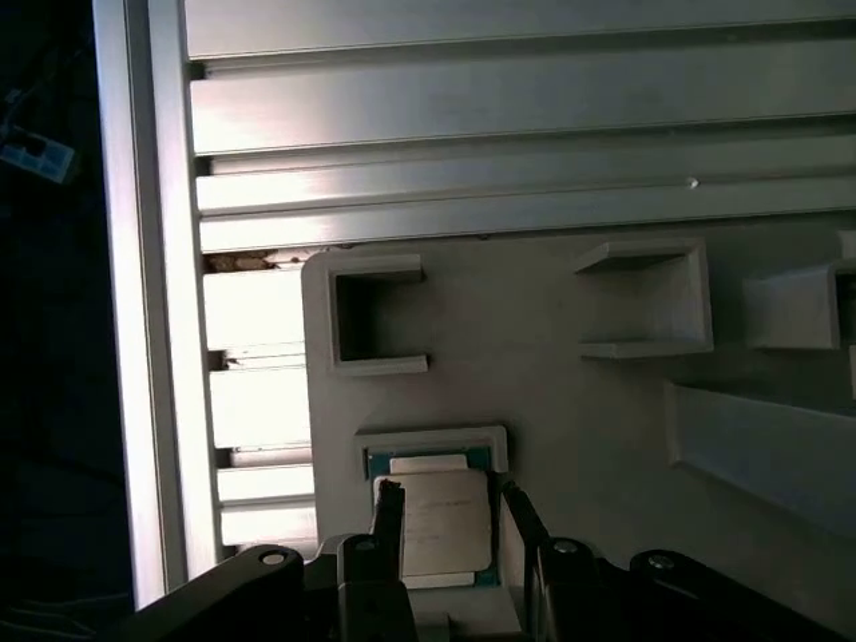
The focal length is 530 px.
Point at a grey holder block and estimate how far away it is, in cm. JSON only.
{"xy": [649, 284], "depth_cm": 20.4}
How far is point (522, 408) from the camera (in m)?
0.209
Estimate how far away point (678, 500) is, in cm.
21.0
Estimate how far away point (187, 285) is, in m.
0.215
